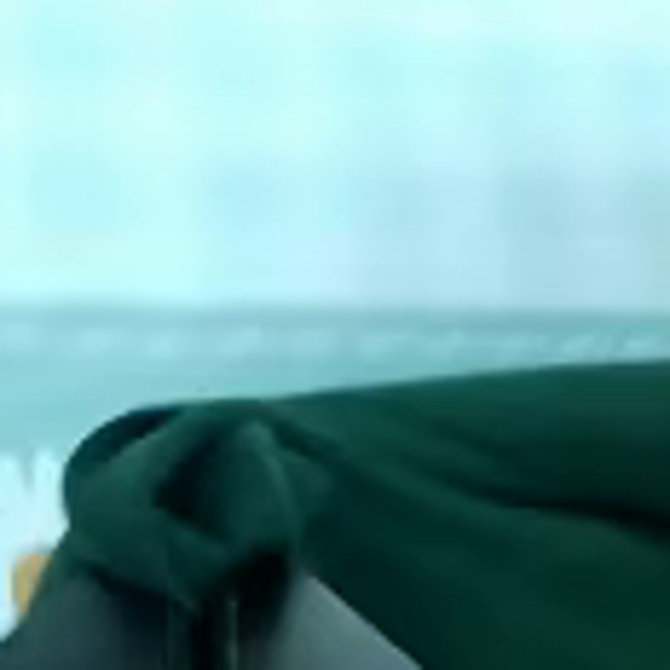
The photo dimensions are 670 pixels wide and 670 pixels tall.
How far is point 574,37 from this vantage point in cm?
75.1

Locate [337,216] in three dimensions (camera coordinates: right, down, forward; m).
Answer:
(0.001, -0.057, 0.674)

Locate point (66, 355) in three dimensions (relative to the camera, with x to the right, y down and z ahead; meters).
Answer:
(-0.119, 0.009, 0.609)

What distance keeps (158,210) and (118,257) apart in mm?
31

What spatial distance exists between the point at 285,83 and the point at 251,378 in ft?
0.507

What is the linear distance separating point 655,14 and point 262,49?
0.227m

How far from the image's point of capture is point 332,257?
0.666m

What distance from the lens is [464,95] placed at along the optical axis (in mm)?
719

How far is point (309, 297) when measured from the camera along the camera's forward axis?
65.6 centimetres

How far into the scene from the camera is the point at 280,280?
0.654m

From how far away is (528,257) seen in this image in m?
0.700

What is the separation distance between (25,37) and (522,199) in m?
0.258

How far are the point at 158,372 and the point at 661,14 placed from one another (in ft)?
1.161

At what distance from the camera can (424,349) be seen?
0.666 meters

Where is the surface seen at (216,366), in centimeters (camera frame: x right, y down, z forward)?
(-5.4, 1.4, 63.1)

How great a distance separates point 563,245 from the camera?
0.708 metres

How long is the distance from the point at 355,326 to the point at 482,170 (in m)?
0.113

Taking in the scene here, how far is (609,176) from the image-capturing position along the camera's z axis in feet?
2.394
